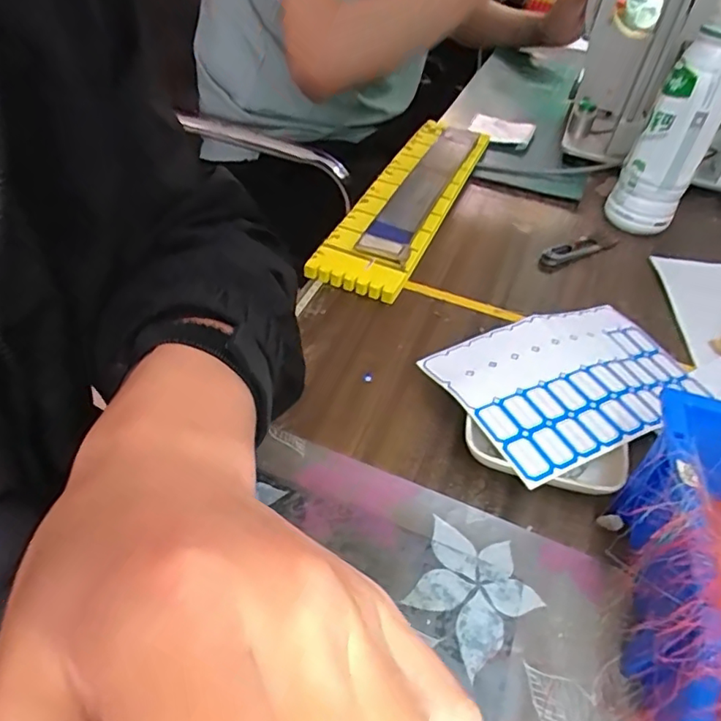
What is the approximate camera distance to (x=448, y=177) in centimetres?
60.8

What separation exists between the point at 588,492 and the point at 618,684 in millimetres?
101

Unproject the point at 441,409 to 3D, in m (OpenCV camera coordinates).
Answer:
(0.053, 0.032, 0.373)

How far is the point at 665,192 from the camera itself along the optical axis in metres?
0.566

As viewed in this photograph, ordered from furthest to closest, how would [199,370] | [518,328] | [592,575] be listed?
[518,328], [592,575], [199,370]

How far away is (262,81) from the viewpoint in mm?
818

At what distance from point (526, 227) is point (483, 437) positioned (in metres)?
0.326

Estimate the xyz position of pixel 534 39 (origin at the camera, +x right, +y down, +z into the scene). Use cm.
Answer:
(31.1, -57.6, 102.2)

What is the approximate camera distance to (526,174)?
2.211 feet

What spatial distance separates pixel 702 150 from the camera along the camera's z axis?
1.784ft

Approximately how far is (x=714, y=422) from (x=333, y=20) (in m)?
0.505

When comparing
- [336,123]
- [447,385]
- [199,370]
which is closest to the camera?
[199,370]

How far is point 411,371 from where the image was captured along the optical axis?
0.401 m

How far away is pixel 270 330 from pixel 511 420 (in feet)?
0.558

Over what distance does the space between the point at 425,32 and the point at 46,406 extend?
1.133 metres

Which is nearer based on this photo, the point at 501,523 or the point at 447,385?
the point at 501,523

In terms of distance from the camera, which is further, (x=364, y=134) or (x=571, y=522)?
(x=364, y=134)

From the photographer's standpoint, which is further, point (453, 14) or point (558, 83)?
point (453, 14)

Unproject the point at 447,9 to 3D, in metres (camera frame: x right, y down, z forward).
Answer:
(0.162, -0.649, 1.055)

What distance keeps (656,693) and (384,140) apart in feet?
2.786

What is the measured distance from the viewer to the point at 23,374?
254 millimetres

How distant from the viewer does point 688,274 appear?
0.563 metres

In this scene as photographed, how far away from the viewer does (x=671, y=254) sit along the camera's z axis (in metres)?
0.576
